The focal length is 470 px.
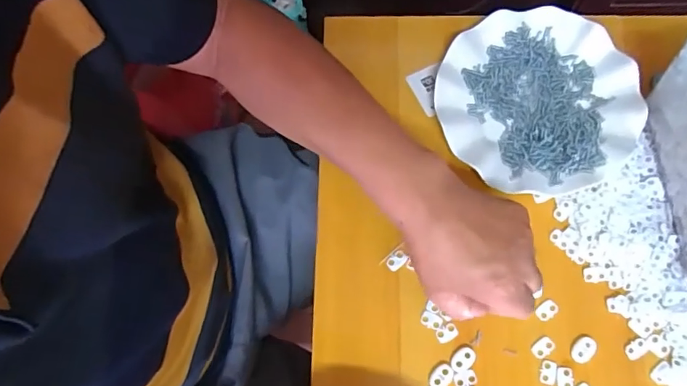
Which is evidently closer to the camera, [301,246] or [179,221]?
[179,221]

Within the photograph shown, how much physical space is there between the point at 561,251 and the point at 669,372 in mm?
128

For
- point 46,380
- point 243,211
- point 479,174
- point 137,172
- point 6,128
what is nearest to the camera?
point 6,128

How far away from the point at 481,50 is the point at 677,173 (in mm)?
206

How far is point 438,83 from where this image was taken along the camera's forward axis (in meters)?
0.451

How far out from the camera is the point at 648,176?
419 millimetres

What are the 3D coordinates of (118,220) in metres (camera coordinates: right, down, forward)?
(-0.156, 0.020, 0.331)

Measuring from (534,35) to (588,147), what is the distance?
124mm

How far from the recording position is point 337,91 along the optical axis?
356 mm

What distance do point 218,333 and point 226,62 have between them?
0.264 metres

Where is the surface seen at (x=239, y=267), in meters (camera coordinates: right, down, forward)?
(-0.105, 0.077, 0.473)

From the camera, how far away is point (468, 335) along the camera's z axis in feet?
1.273

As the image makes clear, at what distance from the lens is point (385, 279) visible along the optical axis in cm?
41.0

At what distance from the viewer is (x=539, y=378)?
14.73 inches

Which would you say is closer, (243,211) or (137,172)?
(137,172)

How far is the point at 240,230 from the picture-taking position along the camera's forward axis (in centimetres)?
48.1

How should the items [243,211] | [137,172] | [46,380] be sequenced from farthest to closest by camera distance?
[243,211]
[137,172]
[46,380]

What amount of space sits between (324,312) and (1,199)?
10.08 inches

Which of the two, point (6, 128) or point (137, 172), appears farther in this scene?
point (137, 172)

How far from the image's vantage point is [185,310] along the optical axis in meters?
0.383

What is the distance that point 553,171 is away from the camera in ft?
1.359

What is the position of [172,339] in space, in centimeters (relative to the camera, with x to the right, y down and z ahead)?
(-13.9, 11.9, 37.6)

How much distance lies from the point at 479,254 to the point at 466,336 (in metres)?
0.102
